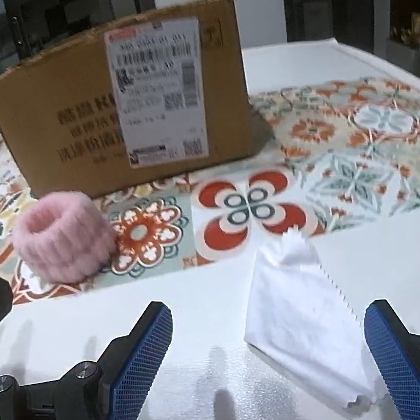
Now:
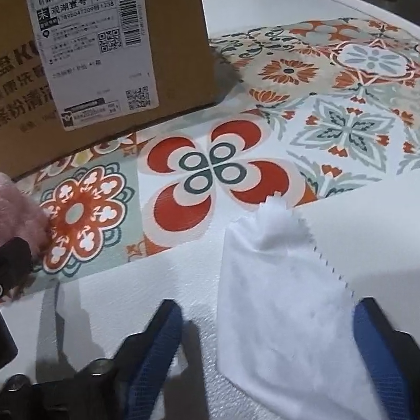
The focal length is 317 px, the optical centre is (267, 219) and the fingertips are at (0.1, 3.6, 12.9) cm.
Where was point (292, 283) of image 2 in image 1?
[302, 288]
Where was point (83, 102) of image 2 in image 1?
[148, 147]
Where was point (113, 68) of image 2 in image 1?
[174, 123]
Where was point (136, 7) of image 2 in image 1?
[195, 77]
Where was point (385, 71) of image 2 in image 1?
[393, 130]
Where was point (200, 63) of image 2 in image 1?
[241, 125]
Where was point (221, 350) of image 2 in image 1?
[249, 327]
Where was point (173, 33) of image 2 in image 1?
[222, 100]
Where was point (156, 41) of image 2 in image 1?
[208, 105]
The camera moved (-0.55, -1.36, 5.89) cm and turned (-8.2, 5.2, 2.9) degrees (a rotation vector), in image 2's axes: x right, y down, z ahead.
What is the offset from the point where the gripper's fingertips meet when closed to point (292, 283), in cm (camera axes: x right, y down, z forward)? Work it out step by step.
In image 1: (302, 288)
Lens distortion: small
Without the rotation = (302, 288) rotated by (8.2, -5.2, -2.9) degrees = (275, 240)
Shift in y = 240 − 283 = -43 px
Pixels from centre = 240 − 219 = 21 px
Depth = (focal length × move down − pixels from centre × move ahead) / shift = (317 × (-1.36) − 21 × 5.89) / (-43) = (-431.12 − 123.69) / (-43) = -554.81 / (-43) = 12.9 cm
Right of the camera = (x − centre x) × depth / focal length = (292 − 267) × 12.9 / 317 = 1.0 cm
Down from the camera = (y − centre y) × depth / focal length = (283 − 219) × 12.9 / 317 = 2.6 cm
From the fingertips = (right, down, depth) − fingertips = (1.0, 2.6, 12.9) − (0.1, 3.6, 12.9) = (0.9, -1.0, 0.0) cm
Between the fingers? yes
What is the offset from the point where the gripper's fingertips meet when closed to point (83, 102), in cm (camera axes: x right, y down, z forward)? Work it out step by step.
In image 1: (148, 147)
Lens distortion: too large to triangulate
Estimated depth ≈ 17.9 cm
Right of the camera ≈ -12.5 cm
Down from the camera ≈ -7.9 cm
From the fingertips = (right, down, depth) − fingertips = (-12.5, -7.9, 17.9) − (0.1, 3.6, 12.9) = (-12.6, -11.5, 5.0) cm
Between the fingers? no
